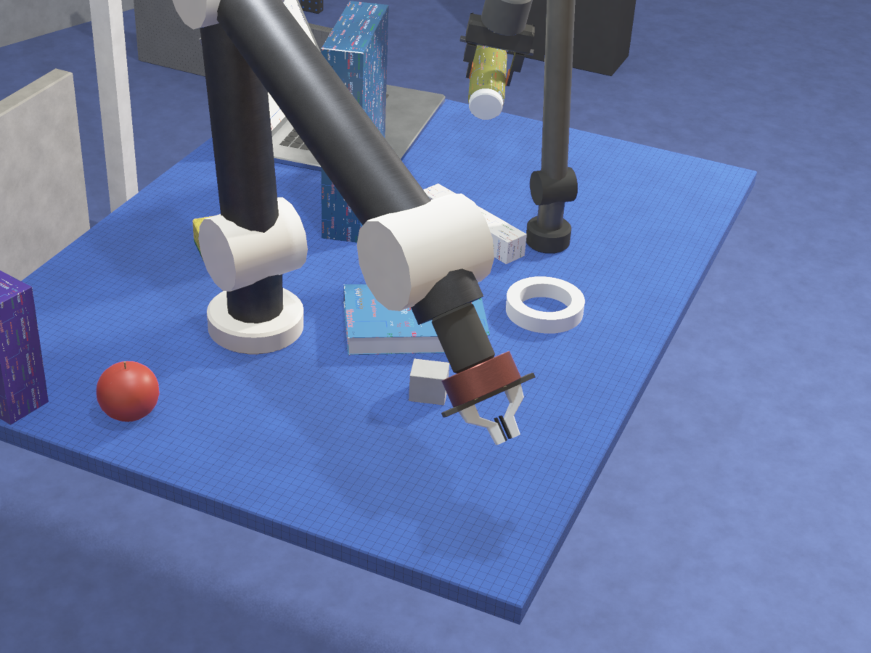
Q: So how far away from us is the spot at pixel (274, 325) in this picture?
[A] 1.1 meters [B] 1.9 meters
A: [B] 1.9 meters
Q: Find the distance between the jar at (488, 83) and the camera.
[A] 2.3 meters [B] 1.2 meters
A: [A] 2.3 meters
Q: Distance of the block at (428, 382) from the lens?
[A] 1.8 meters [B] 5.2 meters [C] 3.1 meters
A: [A] 1.8 meters
